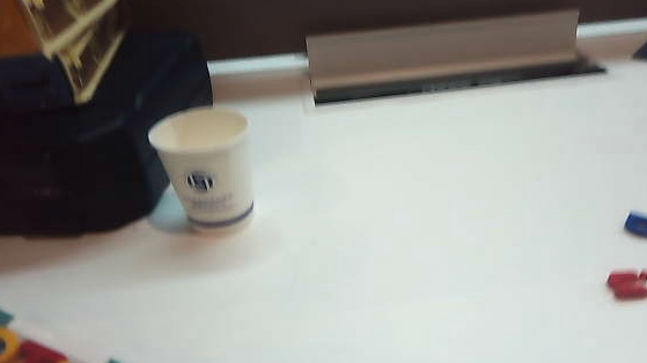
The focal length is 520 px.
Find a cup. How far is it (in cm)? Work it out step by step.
Location: (207, 171)
Opposite edges: (197, 109), (204, 230)
Size in pixels = √((204 - 197)² + (230 - 109)²) = 121 px
True size ≈ 9.8 cm
Depth = focal length × true size / size in pixels = 520 × 9.8 / 121 = 42.1 cm
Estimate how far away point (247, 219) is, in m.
0.435
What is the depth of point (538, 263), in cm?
38.1
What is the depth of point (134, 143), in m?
0.425
